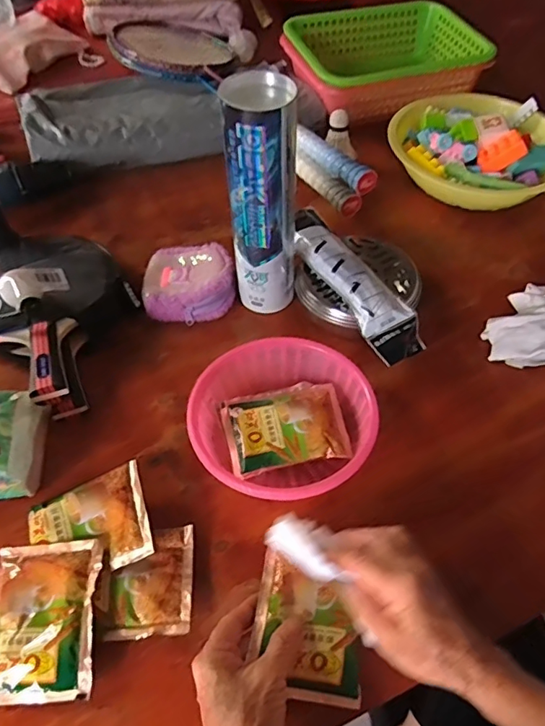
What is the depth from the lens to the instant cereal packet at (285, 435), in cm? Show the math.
Edges: (227, 442), (343, 415)
True span across the line of sight ≈ 11.4 cm
Span in pixels = √((343 − 227)² + (442 − 415)²) = 119 px
Focal length ≈ 500 px
Distance from the camera = focal length × true span ÷ span in pixels = 500 × 11.4 ÷ 119 = 47.9 cm
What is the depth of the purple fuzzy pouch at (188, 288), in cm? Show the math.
Edges: (142, 286), (236, 286)
True span across the line of sight ≈ 11.1 cm
Span in pixels = 236 − 142 = 94 px
Distance from the camera = focal length × true span ÷ span in pixels = 500 × 11.1 ÷ 94 = 59.0 cm
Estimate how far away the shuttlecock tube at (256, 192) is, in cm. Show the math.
Edges: (256, 69), (256, 313)
True span across the line of sight ≈ 24.7 cm
Span in pixels = 313 − 69 = 244 px
Distance from the camera = focal length × true span ÷ span in pixels = 500 × 24.7 ÷ 244 = 50.6 cm
